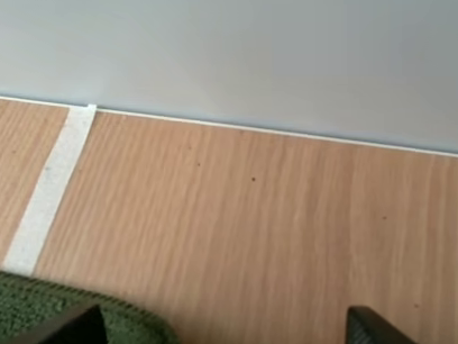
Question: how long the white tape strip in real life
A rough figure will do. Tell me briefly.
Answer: I make the white tape strip about 7 centimetres.

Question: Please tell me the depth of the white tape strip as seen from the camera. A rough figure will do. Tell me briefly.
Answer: Somewhere near 16 centimetres.

